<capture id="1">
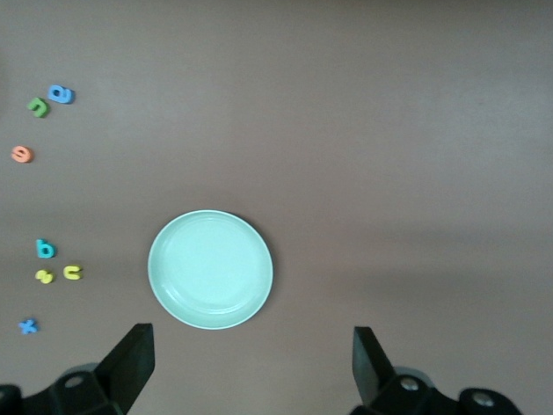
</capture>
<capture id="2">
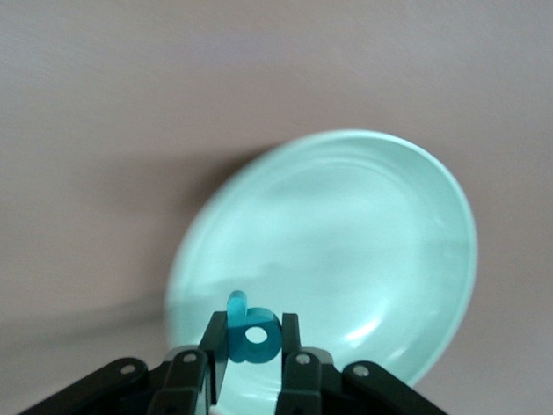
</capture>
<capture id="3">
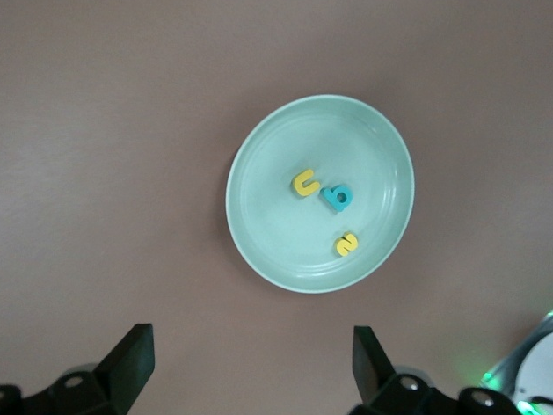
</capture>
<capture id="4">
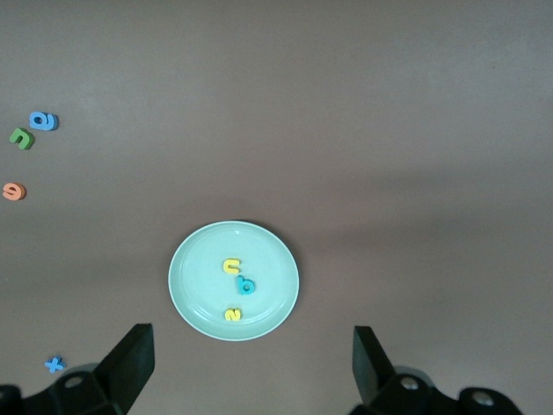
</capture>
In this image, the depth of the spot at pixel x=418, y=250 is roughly fifty-four centimetres.
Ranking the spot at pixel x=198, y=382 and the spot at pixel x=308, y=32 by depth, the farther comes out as the spot at pixel x=198, y=382.
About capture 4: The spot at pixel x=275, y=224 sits fifty-two centimetres from the camera.
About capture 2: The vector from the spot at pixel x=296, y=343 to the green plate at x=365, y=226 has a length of eleven centimetres.
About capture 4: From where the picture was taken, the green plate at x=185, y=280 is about fifty-three centimetres away.
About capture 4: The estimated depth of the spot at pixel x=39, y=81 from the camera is forty-seven centimetres.
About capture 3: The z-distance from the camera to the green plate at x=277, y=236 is thirty-five centimetres.
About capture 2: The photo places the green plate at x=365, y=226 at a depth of twenty-two centimetres.
